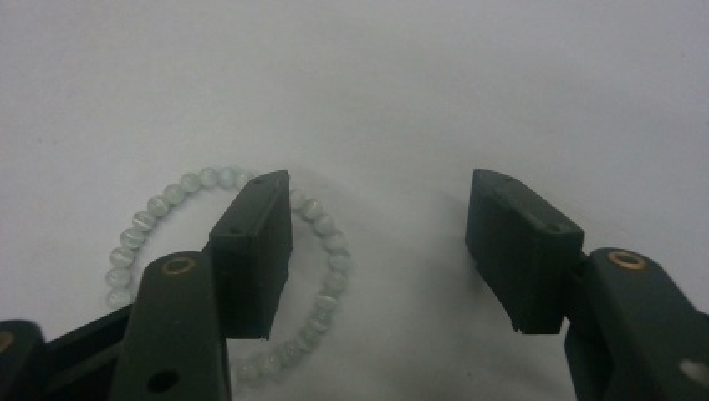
the spot at x=392, y=197 depth value - 11.7 centimeters
the spot at x=355, y=239 depth - 11.3 centimeters
the spot at x=679, y=273/the spot at x=122, y=25 closer to camera - The spot at x=679, y=273
depth to the spot at x=499, y=316 - 10.8 centimeters
depth to the spot at x=539, y=171 - 12.2 centimeters
the spot at x=378, y=96–the spot at x=355, y=239 distance - 5.2 centimeters
lens-to-spot at x=378, y=96 distance - 12.8 centimeters
